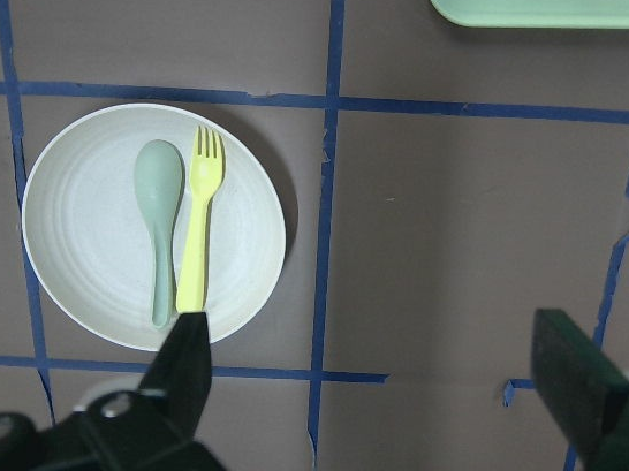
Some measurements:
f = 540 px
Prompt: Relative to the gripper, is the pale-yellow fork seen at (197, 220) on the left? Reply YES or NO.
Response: YES

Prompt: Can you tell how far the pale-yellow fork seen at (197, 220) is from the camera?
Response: Its depth is about 41.9 centimeters.

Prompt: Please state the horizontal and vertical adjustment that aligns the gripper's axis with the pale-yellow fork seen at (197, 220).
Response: It's 12.1 centimeters left and 3.6 centimeters down.

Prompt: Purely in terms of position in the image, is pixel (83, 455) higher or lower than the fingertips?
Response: Pixel (83, 455) is lower in the image.

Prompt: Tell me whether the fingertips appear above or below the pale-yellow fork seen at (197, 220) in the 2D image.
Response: In the 2D image, the fingertips are below the pale-yellow fork seen at (197, 220).

